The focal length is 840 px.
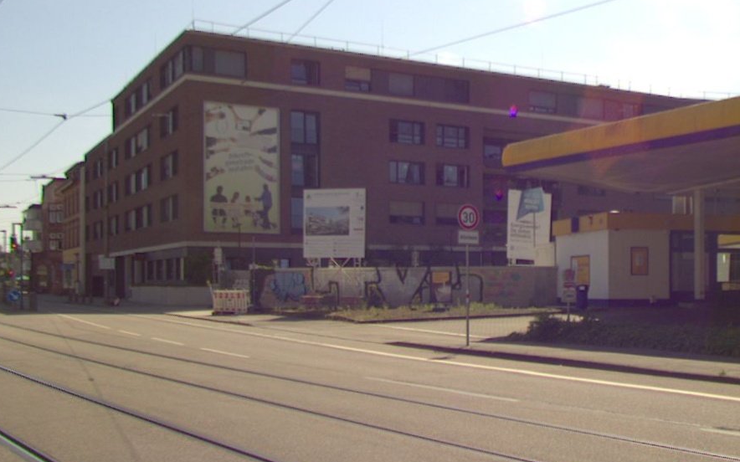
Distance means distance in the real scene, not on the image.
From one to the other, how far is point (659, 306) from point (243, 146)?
1343 inches

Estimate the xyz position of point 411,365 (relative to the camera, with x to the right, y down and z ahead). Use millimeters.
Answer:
(830, 2541, 16189)

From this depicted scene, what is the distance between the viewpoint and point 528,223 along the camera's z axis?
49.6 metres

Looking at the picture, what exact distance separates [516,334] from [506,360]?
7.55 m

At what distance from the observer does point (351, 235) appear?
123 ft

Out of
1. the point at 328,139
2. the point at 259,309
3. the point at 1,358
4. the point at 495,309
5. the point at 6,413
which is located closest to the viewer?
the point at 6,413

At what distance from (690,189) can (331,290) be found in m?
16.7

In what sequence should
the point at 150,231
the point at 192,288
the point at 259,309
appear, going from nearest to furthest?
the point at 259,309, the point at 192,288, the point at 150,231

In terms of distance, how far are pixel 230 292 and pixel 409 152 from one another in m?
19.7

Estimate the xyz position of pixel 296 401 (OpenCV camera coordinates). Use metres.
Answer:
(-0.91, 2.11, 10.71)

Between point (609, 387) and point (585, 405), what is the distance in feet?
7.71

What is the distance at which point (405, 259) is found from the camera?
59.0 m

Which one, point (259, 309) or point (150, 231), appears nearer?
point (259, 309)

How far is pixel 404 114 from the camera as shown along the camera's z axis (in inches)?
2443

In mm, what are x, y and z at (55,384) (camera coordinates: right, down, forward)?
(-4595, 2228, 12929)

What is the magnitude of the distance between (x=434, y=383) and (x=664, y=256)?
69.4ft

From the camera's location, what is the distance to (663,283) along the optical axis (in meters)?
30.7

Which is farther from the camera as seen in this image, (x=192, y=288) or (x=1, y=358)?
(x=192, y=288)

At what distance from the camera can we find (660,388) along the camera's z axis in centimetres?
1168

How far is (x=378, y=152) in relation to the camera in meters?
61.0

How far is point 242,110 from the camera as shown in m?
57.6

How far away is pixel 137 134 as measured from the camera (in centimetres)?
6918

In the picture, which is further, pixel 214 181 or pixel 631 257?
pixel 214 181
